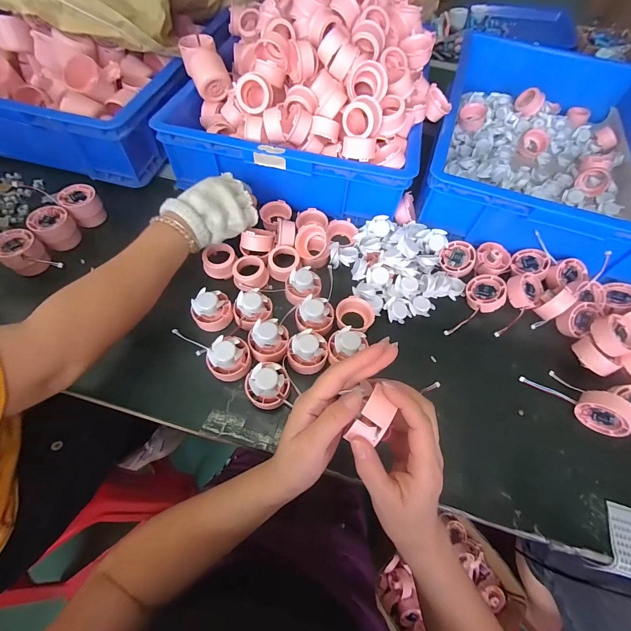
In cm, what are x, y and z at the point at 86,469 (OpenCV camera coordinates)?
(-36.8, 24.7, 51.4)

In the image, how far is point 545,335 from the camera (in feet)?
1.56

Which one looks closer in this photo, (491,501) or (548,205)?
(491,501)

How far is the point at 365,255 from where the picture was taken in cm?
50.9

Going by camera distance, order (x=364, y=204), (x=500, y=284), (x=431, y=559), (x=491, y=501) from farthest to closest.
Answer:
(x=364, y=204) → (x=500, y=284) → (x=491, y=501) → (x=431, y=559)

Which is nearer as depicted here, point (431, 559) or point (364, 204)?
point (431, 559)

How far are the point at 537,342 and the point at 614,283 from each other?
0.17m

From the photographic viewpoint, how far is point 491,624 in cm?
28.2

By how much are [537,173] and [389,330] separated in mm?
504

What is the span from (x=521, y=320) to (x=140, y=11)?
2.573ft

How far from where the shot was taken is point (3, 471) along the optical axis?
436mm

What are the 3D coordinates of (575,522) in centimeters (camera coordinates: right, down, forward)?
(29.0, 23.0, 35.6)

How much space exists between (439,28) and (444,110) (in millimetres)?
700

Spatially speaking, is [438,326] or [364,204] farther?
[364,204]

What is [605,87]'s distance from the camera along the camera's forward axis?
2.397ft

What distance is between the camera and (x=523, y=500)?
0.37m

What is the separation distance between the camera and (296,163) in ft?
1.57

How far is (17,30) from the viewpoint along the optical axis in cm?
53.0

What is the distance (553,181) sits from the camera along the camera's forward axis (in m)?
0.64

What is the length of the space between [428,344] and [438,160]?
278 millimetres

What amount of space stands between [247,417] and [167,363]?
0.26m

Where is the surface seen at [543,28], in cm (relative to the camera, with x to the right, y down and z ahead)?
(68.8, -86.6, 96.2)

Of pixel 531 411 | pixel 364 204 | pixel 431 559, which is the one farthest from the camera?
pixel 364 204
